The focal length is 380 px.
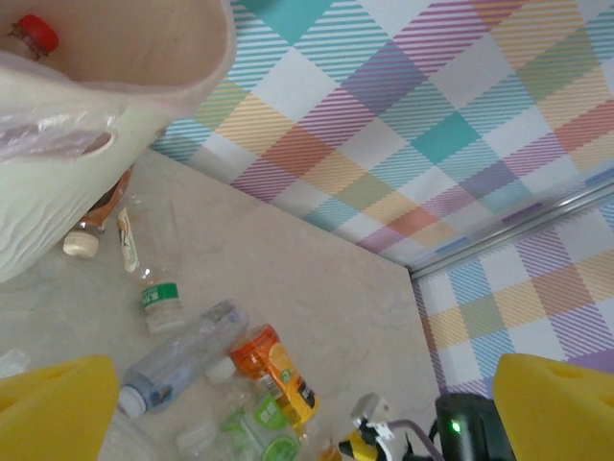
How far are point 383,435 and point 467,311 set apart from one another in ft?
1.94

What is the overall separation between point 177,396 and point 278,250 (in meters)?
0.32

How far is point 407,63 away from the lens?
19.63 inches

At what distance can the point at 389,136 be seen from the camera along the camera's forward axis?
60.7 cm

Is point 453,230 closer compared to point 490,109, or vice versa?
point 490,109

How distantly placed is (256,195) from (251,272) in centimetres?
16.4

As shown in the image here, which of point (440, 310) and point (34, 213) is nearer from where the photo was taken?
point (34, 213)

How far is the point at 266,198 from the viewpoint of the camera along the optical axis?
0.71 meters

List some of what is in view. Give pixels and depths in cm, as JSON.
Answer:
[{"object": "red-capped bottle", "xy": [37, 32], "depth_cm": 33.2}]

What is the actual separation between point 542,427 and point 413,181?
67.3 cm

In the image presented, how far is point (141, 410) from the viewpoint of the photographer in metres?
0.35

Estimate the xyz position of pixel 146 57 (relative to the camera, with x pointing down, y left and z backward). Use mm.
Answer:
(-152, 135, -325)

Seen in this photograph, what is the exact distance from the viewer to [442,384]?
0.89 m

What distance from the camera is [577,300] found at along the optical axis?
760 millimetres

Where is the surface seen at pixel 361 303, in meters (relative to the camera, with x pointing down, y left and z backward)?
(0.147, -0.122, -0.769)

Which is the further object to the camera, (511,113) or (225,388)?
(511,113)

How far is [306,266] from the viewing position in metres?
0.70

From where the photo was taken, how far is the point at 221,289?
53.6 centimetres
